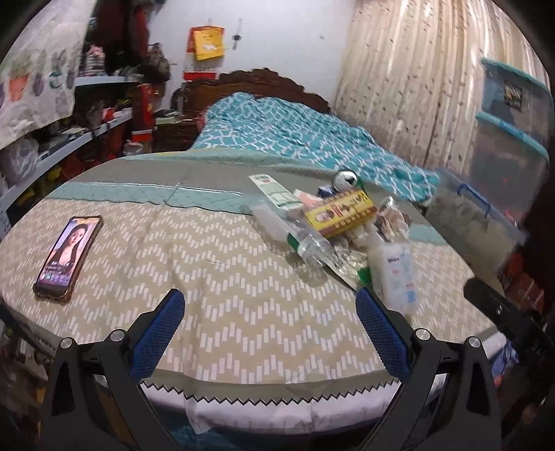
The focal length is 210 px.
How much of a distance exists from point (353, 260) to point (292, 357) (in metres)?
0.197

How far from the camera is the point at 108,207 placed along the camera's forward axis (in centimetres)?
31.9

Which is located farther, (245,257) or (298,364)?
(245,257)

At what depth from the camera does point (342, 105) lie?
6.936 feet

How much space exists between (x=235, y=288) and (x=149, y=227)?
17.8 centimetres

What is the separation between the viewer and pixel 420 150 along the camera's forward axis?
1256 mm

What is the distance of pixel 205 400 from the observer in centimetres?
13.6

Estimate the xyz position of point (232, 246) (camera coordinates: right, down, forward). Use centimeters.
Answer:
(-5.7, 1.8, 30.4)

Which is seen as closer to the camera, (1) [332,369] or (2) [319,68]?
(1) [332,369]

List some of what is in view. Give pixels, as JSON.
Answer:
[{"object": "phone", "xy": [67, 252]}]

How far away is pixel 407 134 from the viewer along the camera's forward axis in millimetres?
1359

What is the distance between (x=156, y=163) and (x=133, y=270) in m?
0.436

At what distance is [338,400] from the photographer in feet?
0.490

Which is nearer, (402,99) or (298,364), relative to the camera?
(298,364)

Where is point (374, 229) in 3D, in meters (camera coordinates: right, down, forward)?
(0.183, -0.007, 0.350)

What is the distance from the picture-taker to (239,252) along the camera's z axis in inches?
11.71

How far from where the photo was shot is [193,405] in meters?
0.129

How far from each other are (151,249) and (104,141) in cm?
153.5
